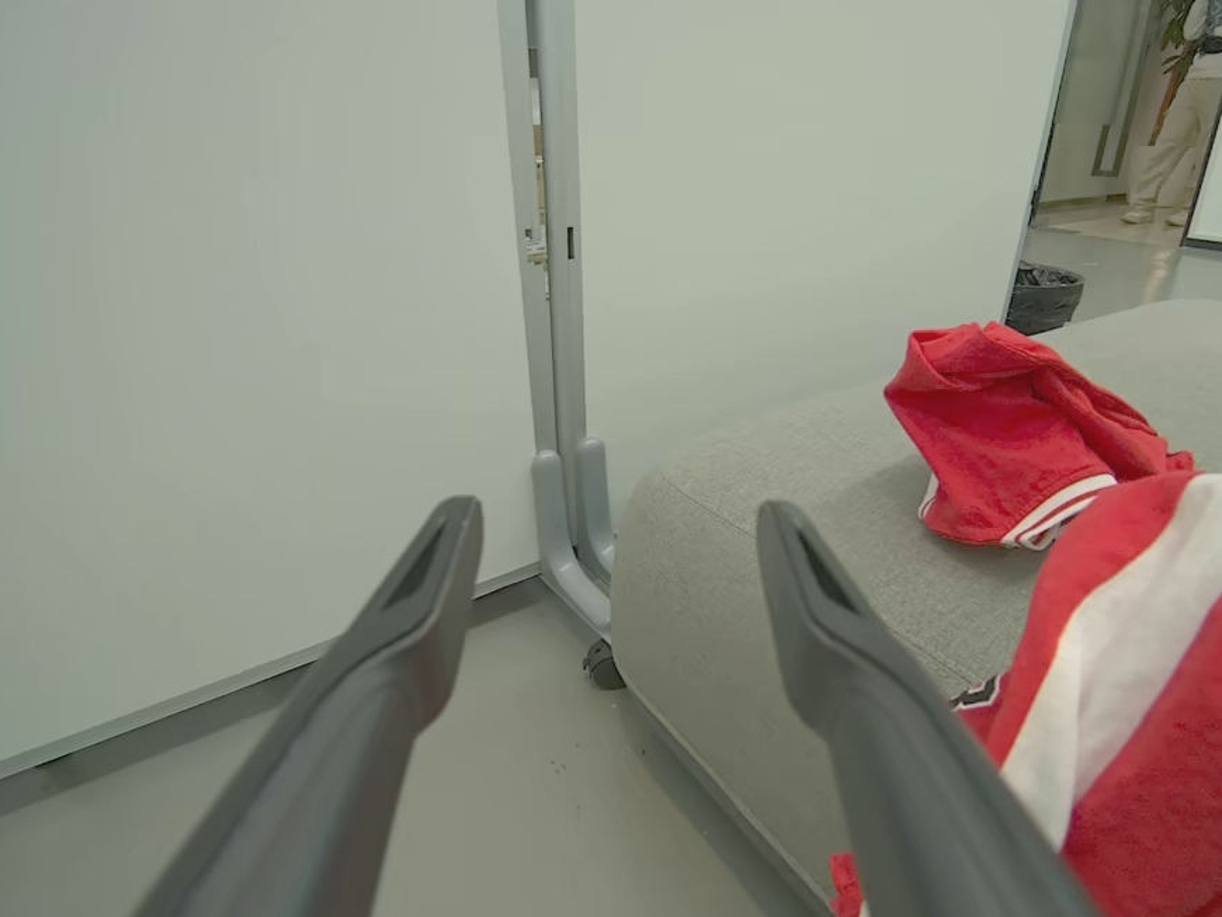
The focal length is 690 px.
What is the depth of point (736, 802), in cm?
54.8
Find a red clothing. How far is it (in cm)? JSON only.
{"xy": [1027, 437], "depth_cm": 41.0}
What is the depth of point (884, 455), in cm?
55.1
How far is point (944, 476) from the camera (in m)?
0.431
